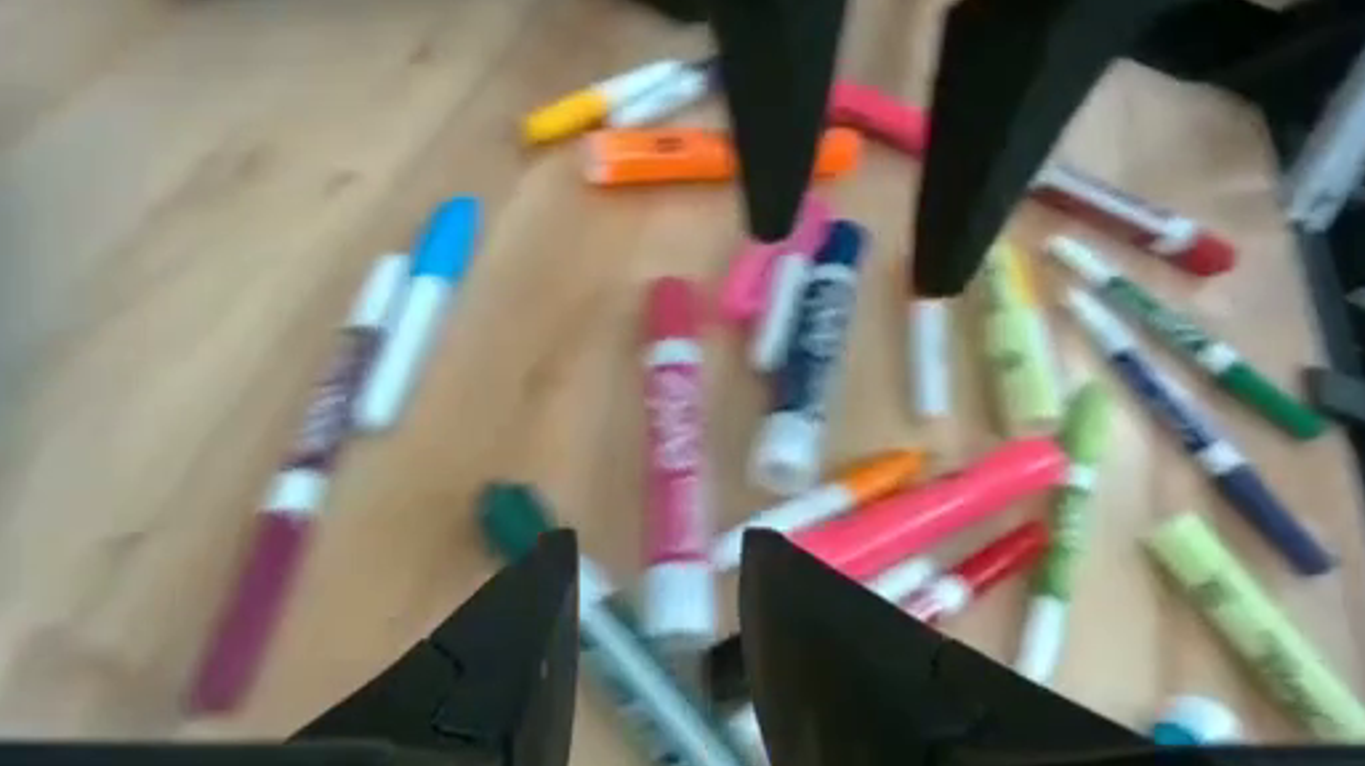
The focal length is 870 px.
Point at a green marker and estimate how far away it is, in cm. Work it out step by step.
Location: (1126, 296)
Opposite edges: (1051, 238), (1319, 435)
Size in pixels = √((1319 − 1051)² + (435 − 238)²) = 333 px
Actual size ≈ 13.5 cm
Depth = focal length × actual size ÷ size in pixels = 870 × 13.5 ÷ 333 = 35.3 cm
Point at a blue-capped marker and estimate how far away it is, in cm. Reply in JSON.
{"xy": [453, 227], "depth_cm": 26.4}
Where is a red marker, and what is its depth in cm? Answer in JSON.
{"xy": [903, 522], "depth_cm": 25.3}
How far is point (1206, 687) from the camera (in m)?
0.275
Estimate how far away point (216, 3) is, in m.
0.299
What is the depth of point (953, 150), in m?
0.160
